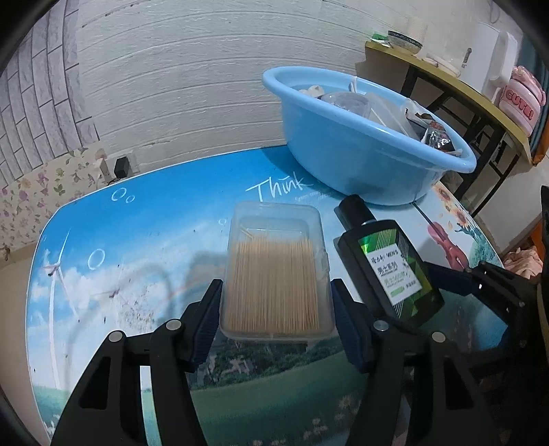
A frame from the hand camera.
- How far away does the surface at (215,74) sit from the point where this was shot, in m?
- 0.452 m
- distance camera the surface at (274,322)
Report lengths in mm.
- 95 mm
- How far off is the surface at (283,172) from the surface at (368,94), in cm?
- 13.3 cm
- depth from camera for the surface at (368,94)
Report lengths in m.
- 0.180 m
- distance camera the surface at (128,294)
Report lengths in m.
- 0.120 m
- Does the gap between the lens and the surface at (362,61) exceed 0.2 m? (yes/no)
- yes
